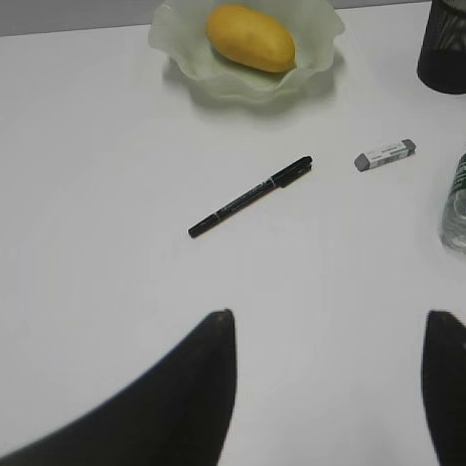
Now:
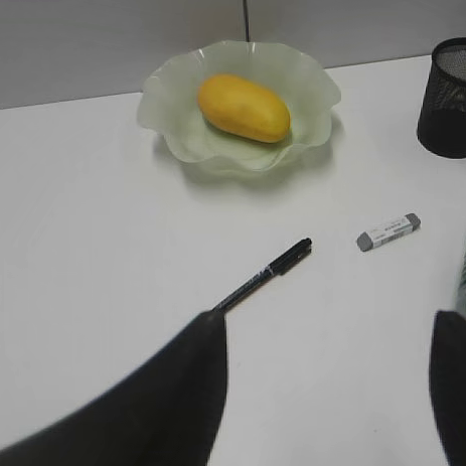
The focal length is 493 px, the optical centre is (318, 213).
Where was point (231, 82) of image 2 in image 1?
[240, 11]
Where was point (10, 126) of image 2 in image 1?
[27, 50]
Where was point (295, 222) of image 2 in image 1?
[296, 143]
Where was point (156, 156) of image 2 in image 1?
[166, 81]
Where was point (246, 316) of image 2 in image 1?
[248, 221]
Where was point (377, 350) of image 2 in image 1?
[369, 253]
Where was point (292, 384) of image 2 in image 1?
[289, 278]
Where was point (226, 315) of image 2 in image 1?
[230, 219]
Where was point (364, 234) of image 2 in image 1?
[362, 155]
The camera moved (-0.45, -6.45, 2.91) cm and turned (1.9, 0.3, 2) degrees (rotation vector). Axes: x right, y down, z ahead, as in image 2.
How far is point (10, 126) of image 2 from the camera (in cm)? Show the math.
Same point in image 1: (27, 50)
Lens distortion: small
Corrected for the turn = (27, 50) rotated by (-1.9, -0.3, -2) degrees = (21, 78)
Parallax in y = 78 - 126 = -48 px
Pixels from centre = 78 - 213 = -135 px
Depth = (focal length * move down - pixels from centre * move ahead) / parallax = (493 * (-6.45) - (-135) * 2.91) / (-48) = (-3179.85 - (-392.85)) / (-48) = -2787 / (-48) = 58.1 cm
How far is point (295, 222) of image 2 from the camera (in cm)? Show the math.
Same point in image 1: (296, 143)
Lens distortion: small
Corrected for the turn = (296, 143) rotated by (-1.9, -0.3, -2) degrees = (291, 160)
Parallax in y = 160 - 222 = -62 px
Pixels from centre = 160 - 213 = -53 px
Depth = (focal length * move down - pixels from centre * move ahead) / parallax = (493 * (-6.45) - (-53) * 2.91) / (-62) = (-3179.85 - (-154.23)) / (-62) = -3025.62 / (-62) = 48.8 cm
